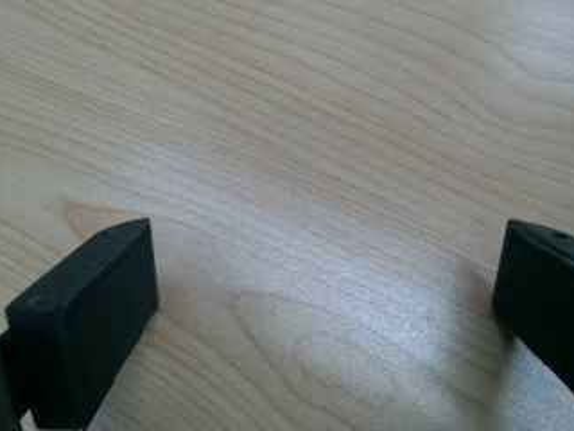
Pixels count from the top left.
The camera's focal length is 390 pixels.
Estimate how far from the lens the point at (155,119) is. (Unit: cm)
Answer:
roughly 12.9 centimetres
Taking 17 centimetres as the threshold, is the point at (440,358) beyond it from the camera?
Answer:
nope
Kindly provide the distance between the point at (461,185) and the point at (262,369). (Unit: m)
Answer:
roughly 0.078 metres
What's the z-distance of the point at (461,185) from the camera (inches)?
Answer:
roughly 4.6 inches
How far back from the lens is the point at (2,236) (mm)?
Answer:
roughly 110 millimetres
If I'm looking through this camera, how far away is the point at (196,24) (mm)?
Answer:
roughly 150 millimetres
